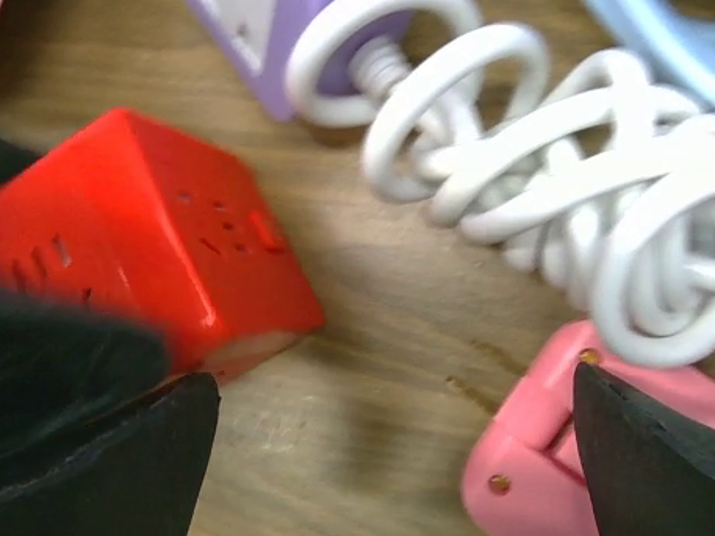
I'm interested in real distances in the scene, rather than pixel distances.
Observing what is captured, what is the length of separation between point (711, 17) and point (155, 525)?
177mm

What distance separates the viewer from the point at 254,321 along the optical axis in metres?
0.14

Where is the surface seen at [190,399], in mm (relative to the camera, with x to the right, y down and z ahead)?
(-37, 29, 139)

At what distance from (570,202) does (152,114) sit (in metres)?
0.15

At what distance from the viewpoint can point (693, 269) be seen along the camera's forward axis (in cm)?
12.4

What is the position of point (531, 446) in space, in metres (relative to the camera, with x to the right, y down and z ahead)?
(0.044, 0.046, 0.152)

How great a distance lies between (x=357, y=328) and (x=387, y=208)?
37 mm

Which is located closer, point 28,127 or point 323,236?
point 323,236

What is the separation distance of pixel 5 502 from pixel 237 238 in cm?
8.8

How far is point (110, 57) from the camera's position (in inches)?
8.48

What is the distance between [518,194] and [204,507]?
139 mm

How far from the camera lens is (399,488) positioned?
17.7 cm

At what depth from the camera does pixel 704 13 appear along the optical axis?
0.16 m

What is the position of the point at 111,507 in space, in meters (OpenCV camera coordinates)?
(-0.041, 0.040, 0.104)

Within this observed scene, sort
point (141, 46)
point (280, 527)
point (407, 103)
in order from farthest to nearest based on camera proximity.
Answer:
point (141, 46), point (280, 527), point (407, 103)

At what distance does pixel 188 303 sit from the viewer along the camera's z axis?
133 mm

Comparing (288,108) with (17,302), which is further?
(288,108)

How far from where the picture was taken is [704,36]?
149 millimetres

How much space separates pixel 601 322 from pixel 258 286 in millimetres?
82

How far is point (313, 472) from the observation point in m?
0.19

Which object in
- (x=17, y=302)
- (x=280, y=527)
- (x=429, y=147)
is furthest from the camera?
(x=280, y=527)

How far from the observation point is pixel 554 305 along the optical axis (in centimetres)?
16.6

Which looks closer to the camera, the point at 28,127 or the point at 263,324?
the point at 263,324
